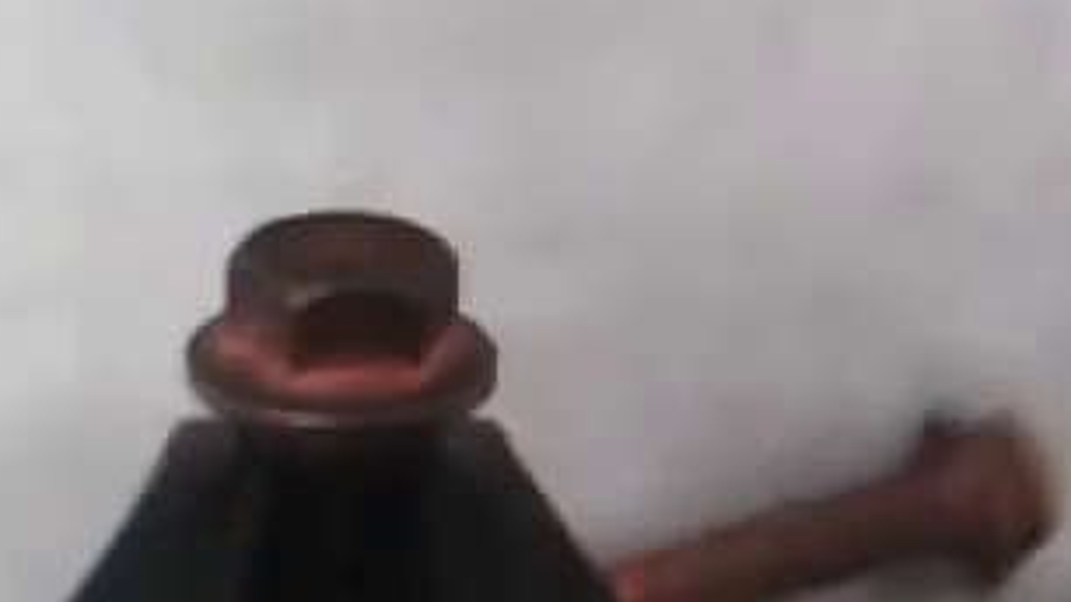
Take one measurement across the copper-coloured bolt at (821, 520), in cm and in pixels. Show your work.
Real size ~ 4.5 cm
Edges: (672, 542), (1050, 488)
Size in pixels = sqrt((1050 - 672)**2 + (542 - 488)**2) = 382 px
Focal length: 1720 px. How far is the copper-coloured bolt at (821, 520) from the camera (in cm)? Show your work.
Depth = focal length * real size / size in pixels = 1720 * 4.5 / 382 = 20.3 cm
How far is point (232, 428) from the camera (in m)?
0.109
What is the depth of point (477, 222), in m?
0.211
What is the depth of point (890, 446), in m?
0.214
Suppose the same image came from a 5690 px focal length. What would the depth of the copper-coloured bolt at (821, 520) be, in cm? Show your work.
Depth = focal length * real size / size in pixels = 5690 * 4.5 / 382 = 67.0 cm
